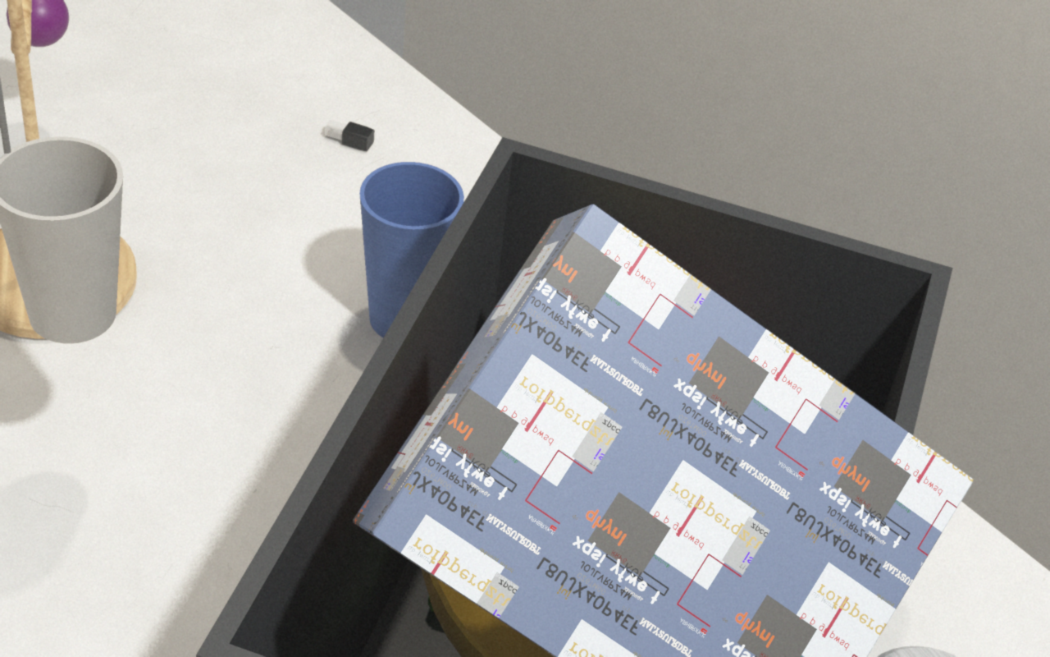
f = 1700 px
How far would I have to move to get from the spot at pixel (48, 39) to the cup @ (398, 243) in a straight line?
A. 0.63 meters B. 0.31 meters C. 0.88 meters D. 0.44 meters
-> B
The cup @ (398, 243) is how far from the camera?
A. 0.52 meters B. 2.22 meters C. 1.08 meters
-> C
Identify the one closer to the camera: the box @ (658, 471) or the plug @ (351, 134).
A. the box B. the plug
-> A
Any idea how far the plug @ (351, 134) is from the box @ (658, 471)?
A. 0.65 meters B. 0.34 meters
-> A
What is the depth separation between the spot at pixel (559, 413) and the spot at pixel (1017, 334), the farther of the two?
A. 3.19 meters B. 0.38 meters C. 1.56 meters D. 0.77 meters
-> D
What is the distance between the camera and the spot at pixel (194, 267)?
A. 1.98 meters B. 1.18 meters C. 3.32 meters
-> B
